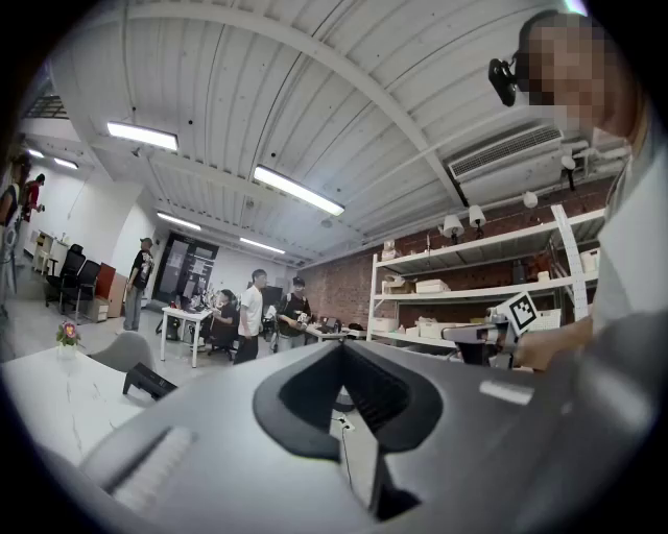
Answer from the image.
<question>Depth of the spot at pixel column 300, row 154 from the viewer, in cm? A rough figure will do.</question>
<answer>169 centimeters.</answer>
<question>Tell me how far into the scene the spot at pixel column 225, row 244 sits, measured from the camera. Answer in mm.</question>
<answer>4342 millimeters.</answer>
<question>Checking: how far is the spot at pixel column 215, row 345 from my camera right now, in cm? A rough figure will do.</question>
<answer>239 centimeters.</answer>
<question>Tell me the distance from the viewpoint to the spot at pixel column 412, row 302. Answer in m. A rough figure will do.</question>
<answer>2.12 meters.</answer>
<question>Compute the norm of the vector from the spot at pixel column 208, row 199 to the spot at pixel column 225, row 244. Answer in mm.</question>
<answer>2025 millimeters.</answer>
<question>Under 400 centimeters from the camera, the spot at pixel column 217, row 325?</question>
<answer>Yes.</answer>
